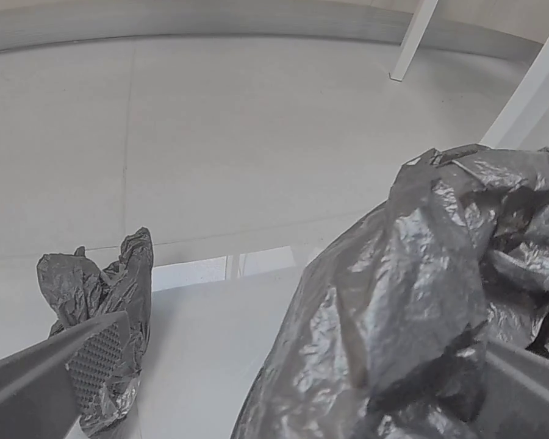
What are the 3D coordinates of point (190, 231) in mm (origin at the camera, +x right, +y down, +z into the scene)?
(-92, 14, 341)

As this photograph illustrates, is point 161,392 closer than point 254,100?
Yes

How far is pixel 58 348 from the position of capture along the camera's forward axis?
0.068 m

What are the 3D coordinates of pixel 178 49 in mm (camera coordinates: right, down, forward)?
(-186, -323, 531)

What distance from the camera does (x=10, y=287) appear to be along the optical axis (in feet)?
0.867

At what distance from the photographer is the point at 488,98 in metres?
0.647

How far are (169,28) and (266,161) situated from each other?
385 mm

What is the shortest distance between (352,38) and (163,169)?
22.67 inches

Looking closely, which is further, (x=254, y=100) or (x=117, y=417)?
(x=254, y=100)

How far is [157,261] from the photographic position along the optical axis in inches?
12.46

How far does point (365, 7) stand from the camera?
1.871 ft

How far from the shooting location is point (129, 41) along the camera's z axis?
524 millimetres

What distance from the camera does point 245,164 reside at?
0.405 meters

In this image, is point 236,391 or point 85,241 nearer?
point 236,391

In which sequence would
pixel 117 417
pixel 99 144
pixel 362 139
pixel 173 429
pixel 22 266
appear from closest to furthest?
pixel 117 417
pixel 173 429
pixel 22 266
pixel 99 144
pixel 362 139

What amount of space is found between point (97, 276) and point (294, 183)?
262 millimetres

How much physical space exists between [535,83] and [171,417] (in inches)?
16.78

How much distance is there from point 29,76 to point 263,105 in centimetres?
42.6

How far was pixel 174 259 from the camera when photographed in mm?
322

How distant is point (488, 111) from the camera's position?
0.609 m

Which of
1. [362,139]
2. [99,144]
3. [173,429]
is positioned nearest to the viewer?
[173,429]

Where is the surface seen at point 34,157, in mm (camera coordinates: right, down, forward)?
(-320, -72, 349)
